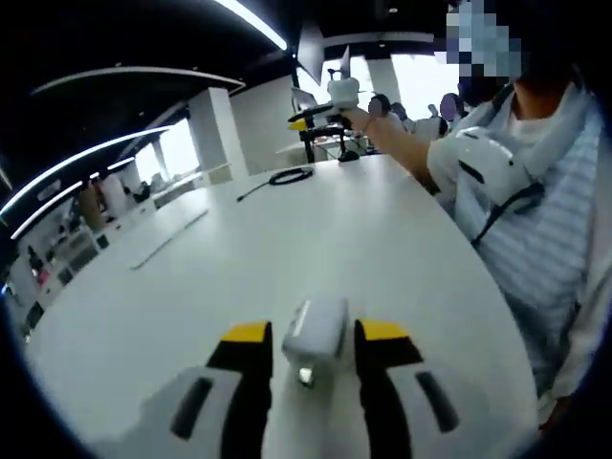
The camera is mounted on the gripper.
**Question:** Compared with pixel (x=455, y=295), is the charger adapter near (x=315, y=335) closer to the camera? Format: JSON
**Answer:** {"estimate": true}

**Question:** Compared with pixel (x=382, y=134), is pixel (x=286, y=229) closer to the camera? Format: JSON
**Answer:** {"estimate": true}

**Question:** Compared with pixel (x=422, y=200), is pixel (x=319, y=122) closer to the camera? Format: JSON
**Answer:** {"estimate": false}

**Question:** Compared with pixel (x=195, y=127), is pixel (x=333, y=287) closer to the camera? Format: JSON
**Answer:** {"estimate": true}

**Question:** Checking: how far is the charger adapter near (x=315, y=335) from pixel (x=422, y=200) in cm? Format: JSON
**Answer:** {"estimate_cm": 31.7}

